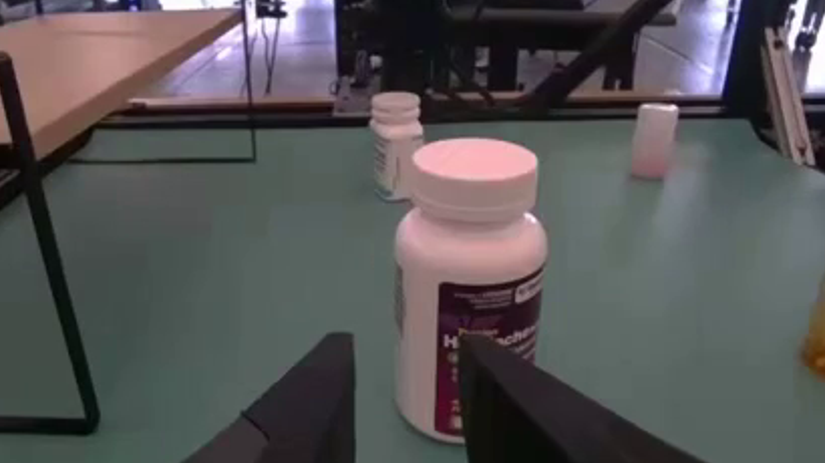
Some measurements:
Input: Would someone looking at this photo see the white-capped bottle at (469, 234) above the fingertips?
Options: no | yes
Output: yes
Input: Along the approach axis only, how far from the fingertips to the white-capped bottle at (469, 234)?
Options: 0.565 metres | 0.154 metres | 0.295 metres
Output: 0.154 metres
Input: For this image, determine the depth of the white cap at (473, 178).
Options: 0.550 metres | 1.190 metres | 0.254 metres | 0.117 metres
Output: 0.254 metres
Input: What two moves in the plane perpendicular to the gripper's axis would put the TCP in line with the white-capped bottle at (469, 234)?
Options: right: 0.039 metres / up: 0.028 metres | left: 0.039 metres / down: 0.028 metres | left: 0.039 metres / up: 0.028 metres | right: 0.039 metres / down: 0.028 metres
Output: right: 0.039 metres / down: 0.028 metres
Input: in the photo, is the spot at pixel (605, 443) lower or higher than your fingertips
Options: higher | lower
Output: lower
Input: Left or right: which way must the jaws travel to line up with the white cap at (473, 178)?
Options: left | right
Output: right
